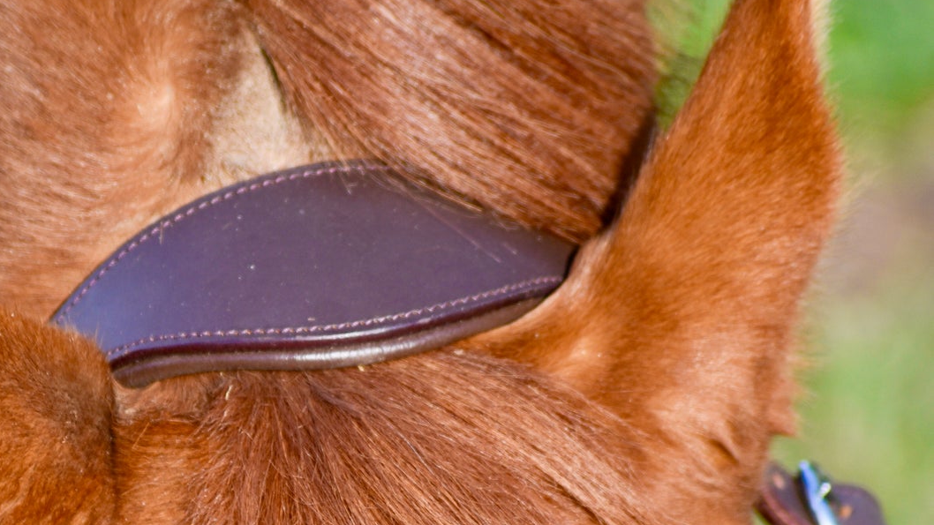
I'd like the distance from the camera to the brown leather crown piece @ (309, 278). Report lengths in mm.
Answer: 857 mm
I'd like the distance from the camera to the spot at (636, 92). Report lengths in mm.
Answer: 933 mm
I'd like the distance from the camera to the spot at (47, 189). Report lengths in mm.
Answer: 912 mm
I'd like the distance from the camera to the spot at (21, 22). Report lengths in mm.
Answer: 916 mm
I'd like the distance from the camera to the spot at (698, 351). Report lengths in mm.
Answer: 862 mm
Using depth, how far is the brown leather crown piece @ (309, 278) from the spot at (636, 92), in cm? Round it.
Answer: 14 cm
